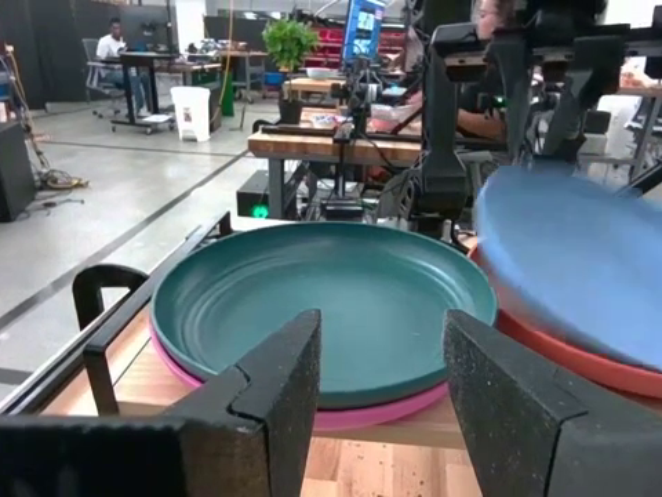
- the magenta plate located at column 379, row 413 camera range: 0.19 meters
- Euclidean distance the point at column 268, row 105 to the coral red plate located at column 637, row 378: 6.14 meters
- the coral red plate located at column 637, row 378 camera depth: 0.21 meters
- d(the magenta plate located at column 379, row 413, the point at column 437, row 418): 0.05 meters
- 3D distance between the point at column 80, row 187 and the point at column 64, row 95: 2.63 meters
